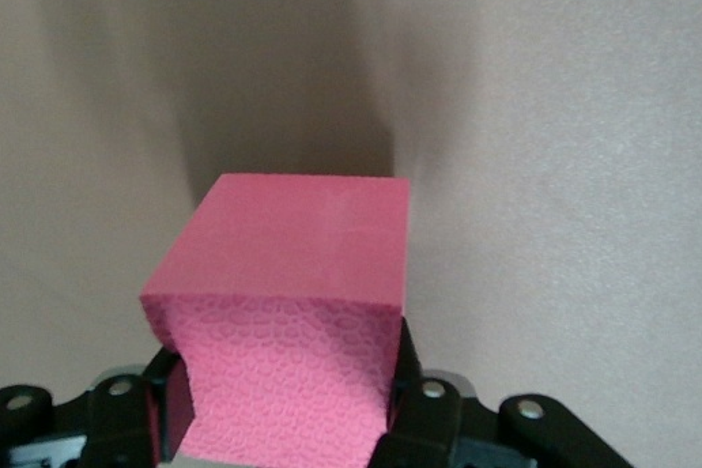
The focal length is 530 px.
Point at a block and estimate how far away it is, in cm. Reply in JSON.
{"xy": [276, 293], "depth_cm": 11.7}
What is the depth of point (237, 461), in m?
0.14
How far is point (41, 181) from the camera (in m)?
0.22
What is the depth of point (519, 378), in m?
0.20
